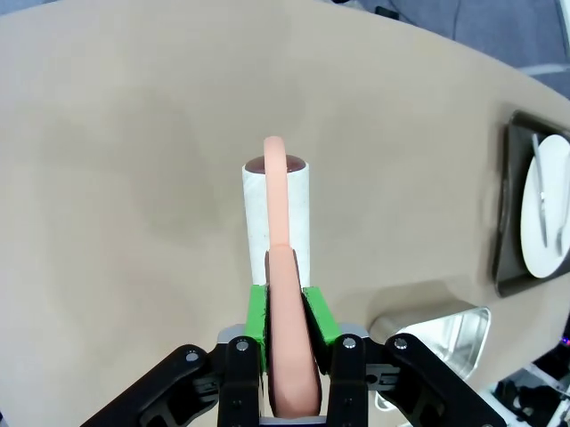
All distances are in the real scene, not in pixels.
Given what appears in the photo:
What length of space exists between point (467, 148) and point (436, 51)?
13.5 centimetres

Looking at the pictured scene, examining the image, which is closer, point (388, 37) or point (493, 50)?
point (388, 37)

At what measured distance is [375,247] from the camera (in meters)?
0.36

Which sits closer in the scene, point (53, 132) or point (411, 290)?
point (53, 132)

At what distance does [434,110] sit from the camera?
13.98 inches

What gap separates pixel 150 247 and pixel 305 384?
9.43 inches

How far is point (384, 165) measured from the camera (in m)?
0.35

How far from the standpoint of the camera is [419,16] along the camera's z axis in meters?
1.24

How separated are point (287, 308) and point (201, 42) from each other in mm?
267

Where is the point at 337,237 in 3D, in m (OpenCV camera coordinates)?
(0.058, 0.020, 0.346)

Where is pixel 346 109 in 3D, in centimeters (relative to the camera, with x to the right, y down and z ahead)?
(6.7, -11.6, 32.6)

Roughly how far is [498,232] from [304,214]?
15.16 inches

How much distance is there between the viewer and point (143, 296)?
30.1 cm

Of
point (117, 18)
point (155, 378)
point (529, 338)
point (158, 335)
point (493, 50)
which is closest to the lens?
point (155, 378)

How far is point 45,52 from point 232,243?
285mm

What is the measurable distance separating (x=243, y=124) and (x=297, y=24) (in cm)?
12.5

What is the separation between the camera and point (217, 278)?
0.32 metres

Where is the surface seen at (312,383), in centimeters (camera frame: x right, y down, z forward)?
(1.0, 5.7, 10.2)

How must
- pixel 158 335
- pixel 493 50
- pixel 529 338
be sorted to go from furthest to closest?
pixel 493 50, pixel 529 338, pixel 158 335

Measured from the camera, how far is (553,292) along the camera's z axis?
516 mm

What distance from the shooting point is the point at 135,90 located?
268 mm

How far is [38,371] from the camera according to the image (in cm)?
27.7

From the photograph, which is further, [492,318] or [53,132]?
[492,318]
